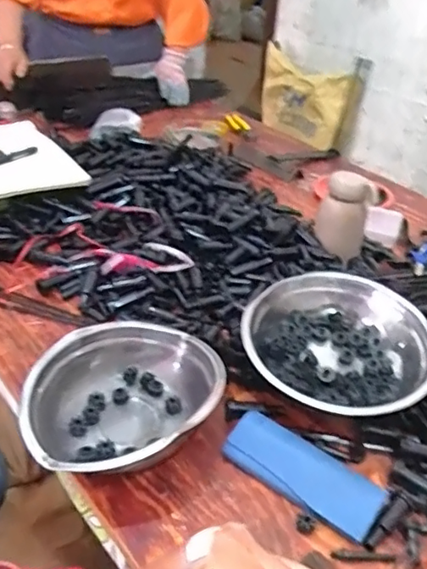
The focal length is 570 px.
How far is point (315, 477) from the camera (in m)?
0.561
